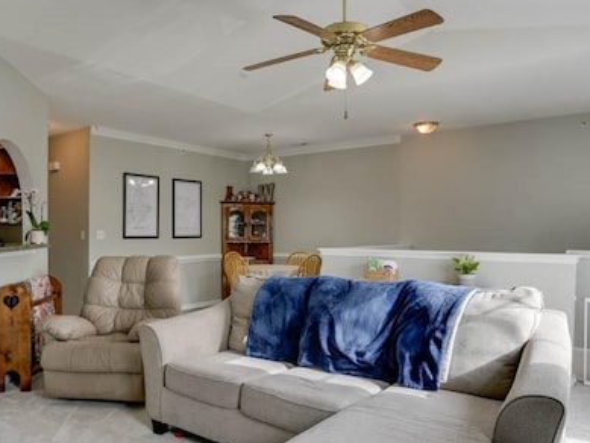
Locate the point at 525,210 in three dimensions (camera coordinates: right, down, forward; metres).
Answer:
(2.73, -0.13, 5.99)

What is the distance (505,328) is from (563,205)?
3989mm

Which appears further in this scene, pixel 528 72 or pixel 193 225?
pixel 193 225

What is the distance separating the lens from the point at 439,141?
657cm

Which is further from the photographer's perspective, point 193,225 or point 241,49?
point 193,225

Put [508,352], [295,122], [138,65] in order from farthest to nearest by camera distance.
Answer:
[295,122] → [138,65] → [508,352]

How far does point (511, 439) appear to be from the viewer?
1684 millimetres

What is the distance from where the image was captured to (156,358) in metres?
2.76

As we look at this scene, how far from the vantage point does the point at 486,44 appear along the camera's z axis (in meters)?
3.96

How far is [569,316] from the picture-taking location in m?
4.08

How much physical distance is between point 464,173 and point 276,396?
4.90 metres

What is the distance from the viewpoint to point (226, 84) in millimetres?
4609

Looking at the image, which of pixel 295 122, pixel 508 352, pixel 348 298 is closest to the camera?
pixel 508 352

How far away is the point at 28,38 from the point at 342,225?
501 cm

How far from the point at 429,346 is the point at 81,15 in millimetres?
2981

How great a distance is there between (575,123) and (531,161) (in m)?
0.58

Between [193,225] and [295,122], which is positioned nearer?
[295,122]

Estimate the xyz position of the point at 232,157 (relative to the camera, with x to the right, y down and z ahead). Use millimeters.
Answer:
(-1039, -1048, 7908)

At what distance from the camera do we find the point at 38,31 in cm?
324

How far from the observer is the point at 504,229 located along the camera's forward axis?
6136 mm

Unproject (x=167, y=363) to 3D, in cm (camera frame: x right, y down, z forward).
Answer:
(-75, 83, 275)

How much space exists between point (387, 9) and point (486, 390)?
2703 millimetres

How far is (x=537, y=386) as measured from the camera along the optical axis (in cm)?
174
